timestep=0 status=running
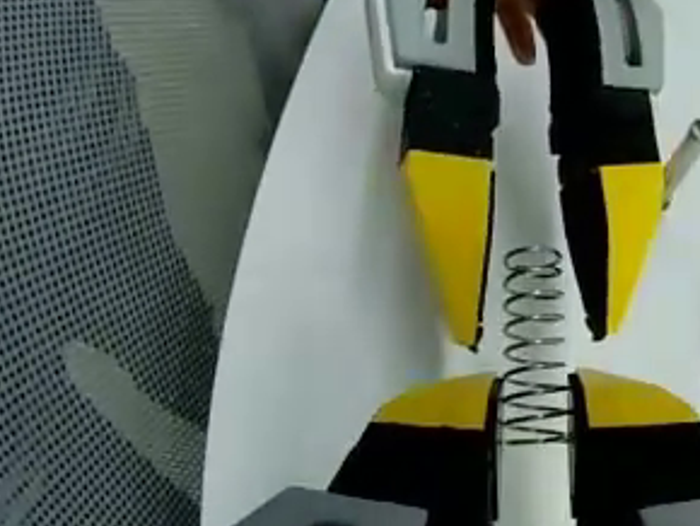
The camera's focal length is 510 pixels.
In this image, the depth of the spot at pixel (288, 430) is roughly 8 in.
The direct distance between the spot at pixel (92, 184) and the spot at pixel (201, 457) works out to 5 in.
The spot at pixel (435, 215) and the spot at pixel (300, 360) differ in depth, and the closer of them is the spot at pixel (435, 215).
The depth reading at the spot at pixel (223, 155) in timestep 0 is 10 in.
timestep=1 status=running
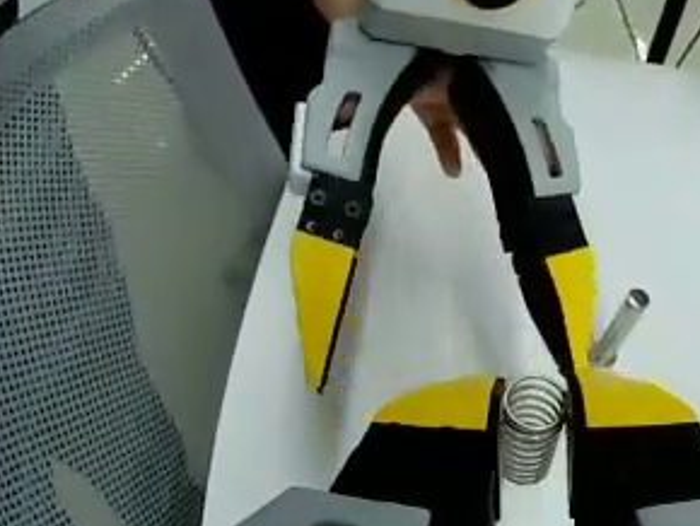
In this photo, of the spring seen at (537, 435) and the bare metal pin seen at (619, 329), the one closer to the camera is the spring.
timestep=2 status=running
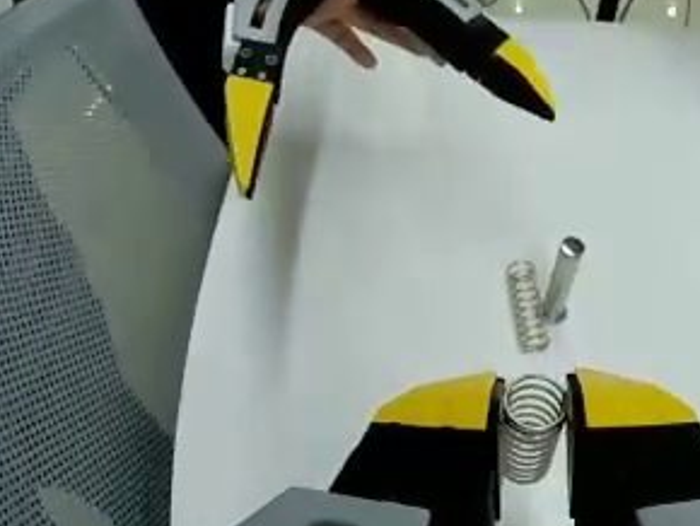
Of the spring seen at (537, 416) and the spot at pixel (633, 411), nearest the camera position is the spot at pixel (633, 411).
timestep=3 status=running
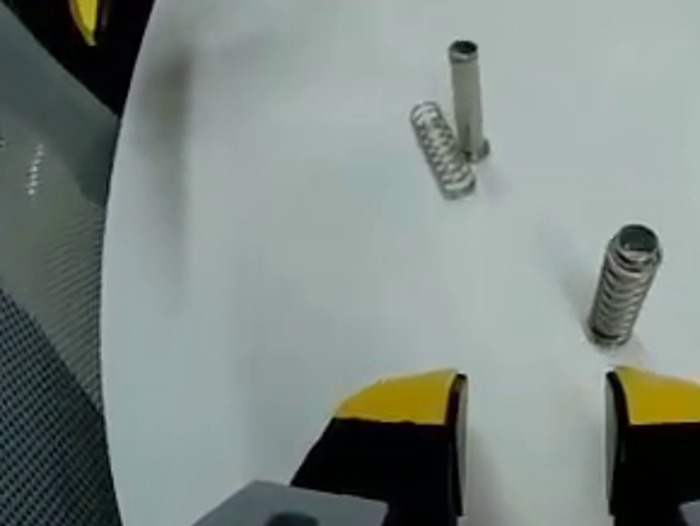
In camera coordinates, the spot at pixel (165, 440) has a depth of 7 in.
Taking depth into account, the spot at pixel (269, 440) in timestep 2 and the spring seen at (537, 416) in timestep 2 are 6 in apart.
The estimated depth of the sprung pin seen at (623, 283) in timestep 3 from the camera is 5 in.
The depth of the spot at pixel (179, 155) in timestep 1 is 11 in.
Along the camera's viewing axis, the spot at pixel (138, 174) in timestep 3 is 11 in out.
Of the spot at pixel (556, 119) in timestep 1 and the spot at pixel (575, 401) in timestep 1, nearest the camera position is the spot at pixel (575, 401) in timestep 1.
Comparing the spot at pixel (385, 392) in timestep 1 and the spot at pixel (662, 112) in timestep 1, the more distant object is the spot at pixel (662, 112) in timestep 1.
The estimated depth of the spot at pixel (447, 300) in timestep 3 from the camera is 7 in.
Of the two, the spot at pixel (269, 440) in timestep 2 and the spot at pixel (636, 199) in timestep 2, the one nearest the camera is the spot at pixel (269, 440) in timestep 2.
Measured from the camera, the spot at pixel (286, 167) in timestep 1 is 15 in away.
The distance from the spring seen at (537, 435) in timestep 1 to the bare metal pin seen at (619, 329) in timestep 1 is 5 in.
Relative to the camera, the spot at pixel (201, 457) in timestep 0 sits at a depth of 9 in.
